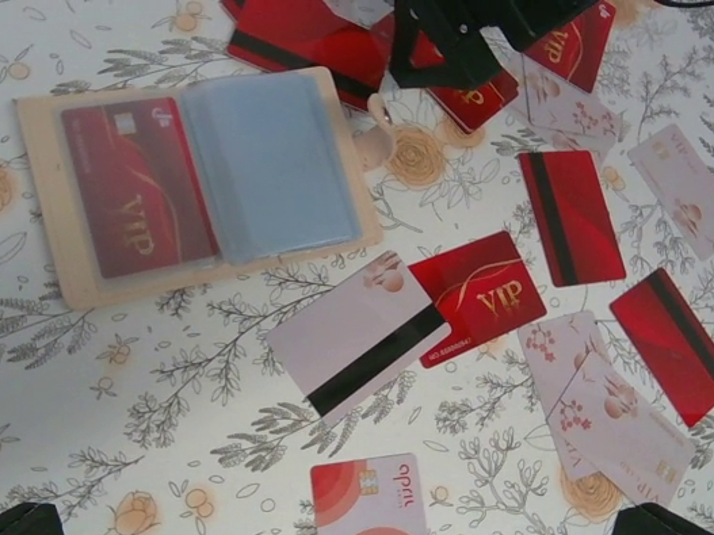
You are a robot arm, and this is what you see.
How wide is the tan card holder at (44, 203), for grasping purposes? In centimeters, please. 10.0 centimeters
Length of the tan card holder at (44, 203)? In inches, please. 6.2 inches
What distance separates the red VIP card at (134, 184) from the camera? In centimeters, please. 27.6 centimeters
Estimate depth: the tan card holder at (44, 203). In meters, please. 0.264 meters
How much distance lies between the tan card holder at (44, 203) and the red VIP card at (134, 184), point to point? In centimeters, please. 4.1 centimeters
